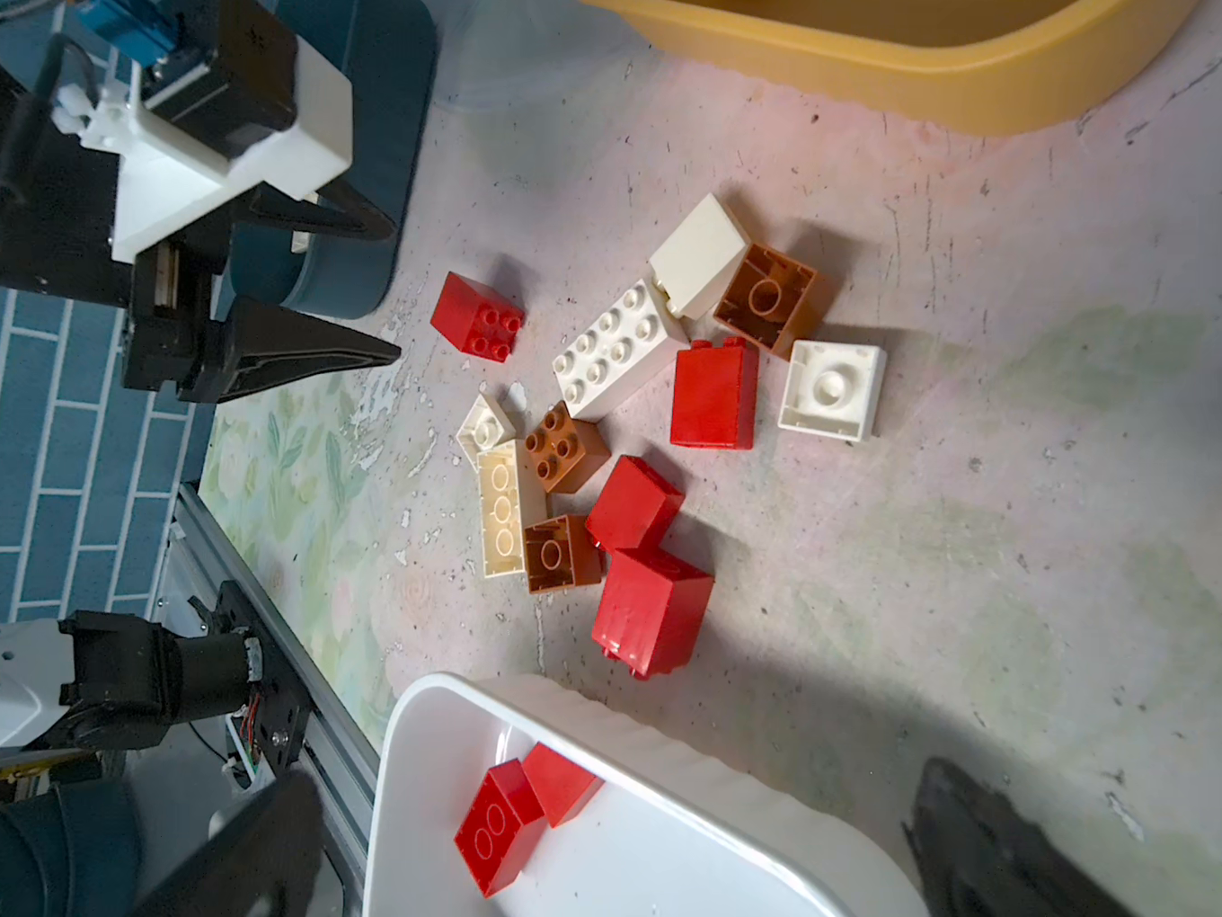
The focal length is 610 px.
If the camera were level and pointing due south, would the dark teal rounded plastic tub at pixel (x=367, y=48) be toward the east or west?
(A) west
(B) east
B
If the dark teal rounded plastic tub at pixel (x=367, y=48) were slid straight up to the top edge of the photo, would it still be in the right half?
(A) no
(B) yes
A
